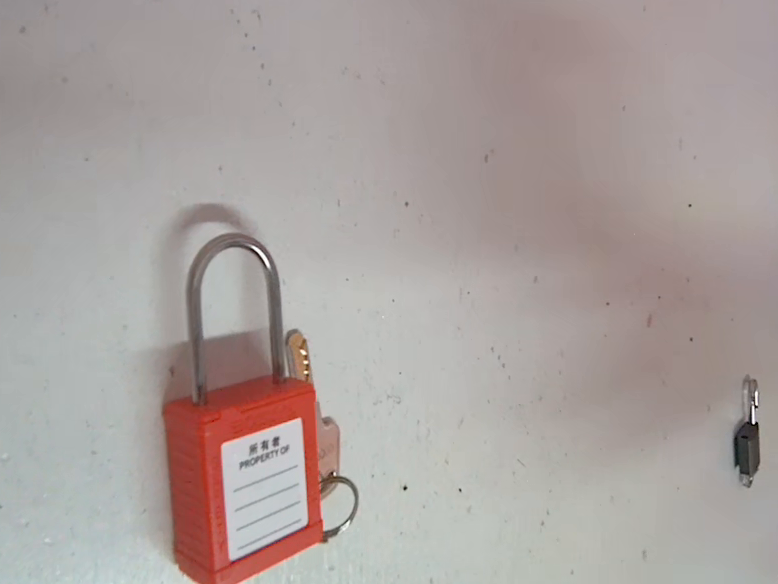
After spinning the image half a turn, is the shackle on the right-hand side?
yes
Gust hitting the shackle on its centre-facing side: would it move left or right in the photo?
left
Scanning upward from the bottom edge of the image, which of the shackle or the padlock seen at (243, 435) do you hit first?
the padlock
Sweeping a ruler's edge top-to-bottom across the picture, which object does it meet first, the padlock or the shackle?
the shackle
